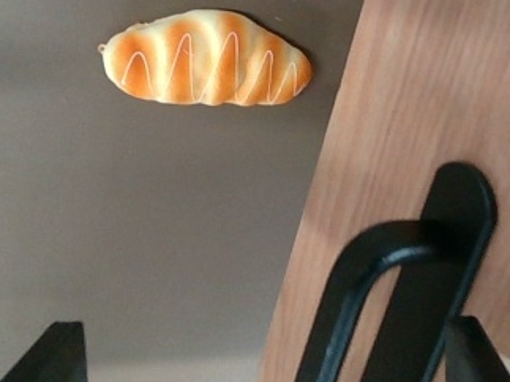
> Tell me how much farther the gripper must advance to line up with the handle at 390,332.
2.5cm
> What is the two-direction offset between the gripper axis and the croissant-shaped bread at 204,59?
5.0cm left, 4.3cm up
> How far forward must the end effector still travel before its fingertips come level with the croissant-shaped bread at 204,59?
22.4cm
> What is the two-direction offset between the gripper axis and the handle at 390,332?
3.8cm right, 2.4cm down
